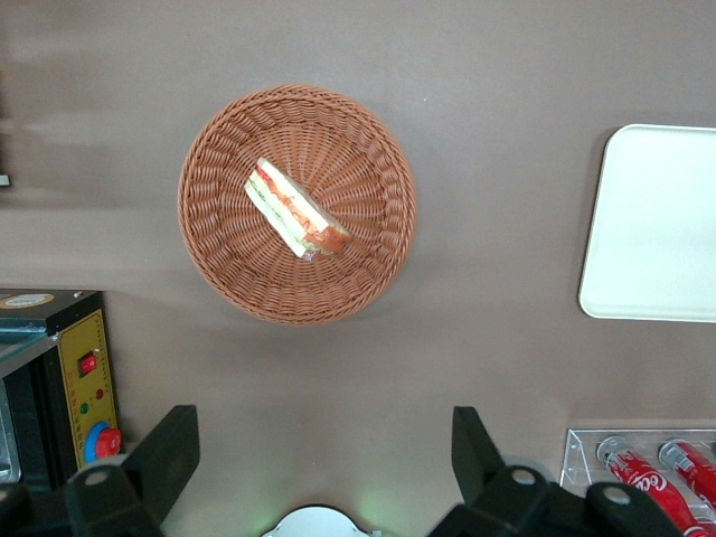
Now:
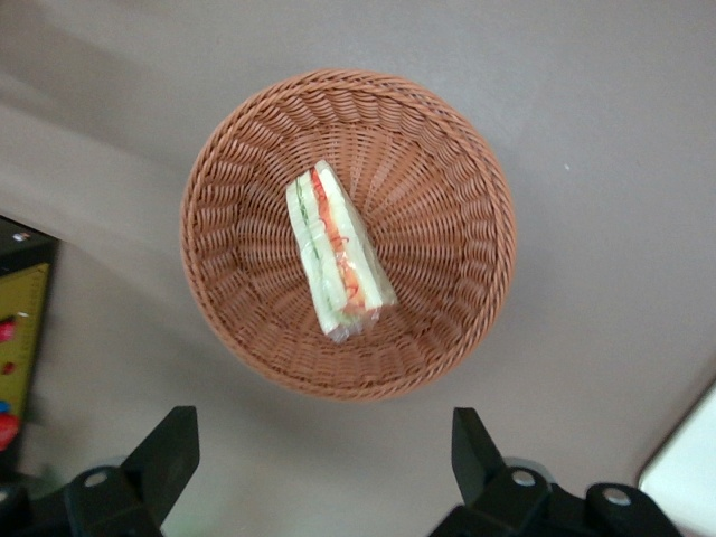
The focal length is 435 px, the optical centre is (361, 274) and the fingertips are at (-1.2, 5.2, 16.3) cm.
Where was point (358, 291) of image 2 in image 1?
[311, 223]
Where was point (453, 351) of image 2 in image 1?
[398, 251]
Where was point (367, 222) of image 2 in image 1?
[307, 187]
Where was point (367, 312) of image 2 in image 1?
[321, 233]
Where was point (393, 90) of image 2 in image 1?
[285, 93]
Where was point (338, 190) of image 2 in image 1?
[277, 171]
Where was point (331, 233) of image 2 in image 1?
[282, 198]
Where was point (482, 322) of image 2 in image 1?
[408, 223]
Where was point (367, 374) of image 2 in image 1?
[350, 293]
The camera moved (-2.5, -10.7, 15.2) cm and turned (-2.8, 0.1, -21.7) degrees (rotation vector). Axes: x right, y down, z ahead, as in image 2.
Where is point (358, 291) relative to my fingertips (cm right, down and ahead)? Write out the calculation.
In image 1: (311, 223)
Lens distortion: small
With the camera's turn undone = (311, 223) rotated by (2.8, -0.1, 21.7) degrees = (336, 187)
Shift in y = 187 − 291 = -104 px
Pixels from centre = 187 − 274 = -87 px
Depth = (focal length × move down − pixels from centre × move ahead) / shift = (435 × (-10.7) − (-87) × 15.2) / (-104) = (-4654.5 − (-1322.4)) / (-104) = -3332.1 / (-104) = 32.0 cm
Right of the camera = (x − centre x) × depth / focal length = (358 − 361) × 32.0 / 435 = -0.2 cm
Down from the camera = (y − centre y) × depth / focal length = (291 − 274) × 32.0 / 435 = 1.3 cm
From the fingertips = (right, down, depth) − fingertips = (-0.2, 1.3, 32.0) − (-1.2, 5.2, 16.3) = (1.0, -3.9, 15.7) cm
Between the fingers? no
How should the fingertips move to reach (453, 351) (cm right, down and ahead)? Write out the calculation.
In image 1: (398, 251)
Lens distortion: small
With the camera's turn undone = (398, 251) rotated by (2.8, -0.1, 21.7) degrees = (407, 245)
Shift in y = 245 − 351 = -106 px
Pixels from centre = 245 − 274 = -29 px
Depth = (focal length × move down − pixels from centre × move ahead) / shift = (435 × (-10.7) − (-29) × 15.2) / (-106) = (-4654.5 − (-440.8)) / (-106) = -4213.7 / (-106) = 39.8 cm
Right of the camera = (x − centre x) × depth / focal length = (453 − 361) × 39.8 / 435 = 8.4 cm
Down from the camera = (y − centre y) × depth / focal length = (351 − 274) × 39.8 / 435 = 7.0 cm
From the fingertips = (right, down, depth) − fingertips = (8.4, 7.0, 39.8) − (-1.2, 5.2, 16.3) = (9.6, 1.8, 23.5) cm
Between the fingers? no
